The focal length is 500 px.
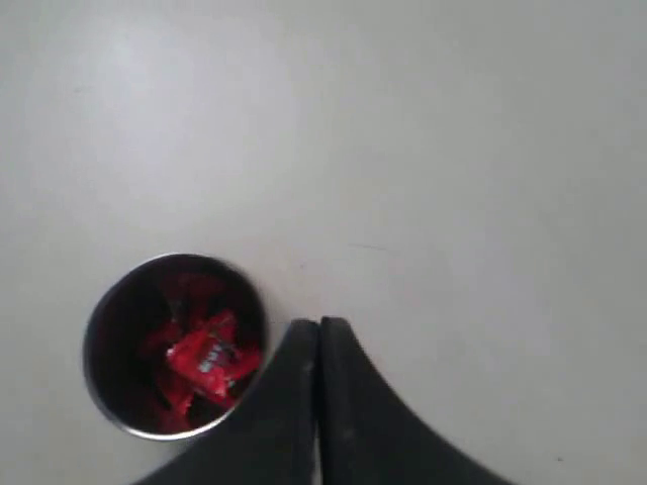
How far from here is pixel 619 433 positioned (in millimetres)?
249

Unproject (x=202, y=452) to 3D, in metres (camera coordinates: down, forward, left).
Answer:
(0.030, 0.065, 0.016)

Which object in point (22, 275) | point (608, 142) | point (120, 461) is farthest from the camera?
point (608, 142)

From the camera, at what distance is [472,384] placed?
0.829 ft

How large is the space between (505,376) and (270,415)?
0.211 meters

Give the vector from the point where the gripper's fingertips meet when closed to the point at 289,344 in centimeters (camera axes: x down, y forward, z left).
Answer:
(-0.7, -2.0, 0.6)

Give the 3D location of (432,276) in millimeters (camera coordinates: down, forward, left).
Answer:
(29, 265, -59)

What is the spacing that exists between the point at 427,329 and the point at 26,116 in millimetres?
251

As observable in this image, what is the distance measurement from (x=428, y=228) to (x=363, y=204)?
3.7 centimetres

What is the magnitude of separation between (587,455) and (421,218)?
0.141 meters

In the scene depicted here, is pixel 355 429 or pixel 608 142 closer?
pixel 355 429

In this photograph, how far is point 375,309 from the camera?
0.260m

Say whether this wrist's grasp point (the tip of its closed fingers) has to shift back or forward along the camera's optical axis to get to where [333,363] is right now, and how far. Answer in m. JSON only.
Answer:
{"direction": "back", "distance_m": 0.028}

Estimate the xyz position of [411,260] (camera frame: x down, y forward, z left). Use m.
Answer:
(0.021, 0.266, -0.048)

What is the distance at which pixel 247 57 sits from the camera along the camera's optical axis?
0.966 ft

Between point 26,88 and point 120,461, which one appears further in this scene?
point 26,88

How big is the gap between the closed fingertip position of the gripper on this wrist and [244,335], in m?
0.086

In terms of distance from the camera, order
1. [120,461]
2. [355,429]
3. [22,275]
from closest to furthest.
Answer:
1. [355,429]
2. [120,461]
3. [22,275]

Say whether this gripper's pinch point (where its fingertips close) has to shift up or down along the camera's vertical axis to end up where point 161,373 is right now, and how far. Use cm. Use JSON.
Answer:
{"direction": "down", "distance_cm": 3.2}

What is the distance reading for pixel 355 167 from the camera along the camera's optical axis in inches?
10.96

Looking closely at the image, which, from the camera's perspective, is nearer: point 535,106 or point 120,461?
point 120,461

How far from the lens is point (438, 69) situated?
29.4 cm

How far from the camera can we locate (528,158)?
0.281m

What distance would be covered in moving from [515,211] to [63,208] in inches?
9.65

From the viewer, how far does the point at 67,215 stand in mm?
270

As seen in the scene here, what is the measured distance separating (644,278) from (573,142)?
0.268ft

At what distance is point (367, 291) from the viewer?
0.262m
